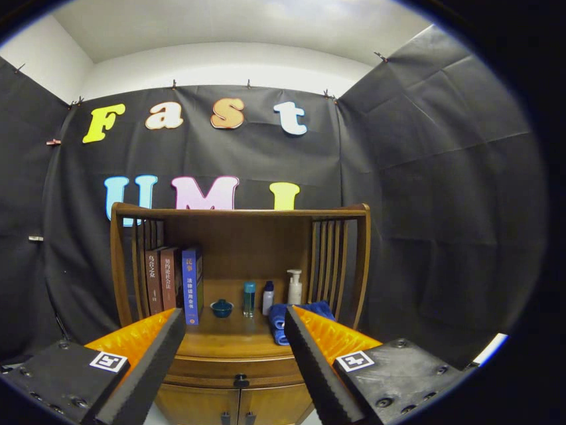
depth reading for the folded blue towel at 279,321 = 48.3 cm.
measured depth of the point at 133,354 = 6.3 cm.
the point at 91,100 / the countertop at 231,337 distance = 178.6 cm.
the small blue bowl at 221,308 observed depth = 59.2 cm.
greater camera distance (the countertop at 231,337, the small dark knob at 241,380) = The countertop.
distance between the small dark knob at 241,380 and the folded blue towel at 279,321 = 21.0 cm.
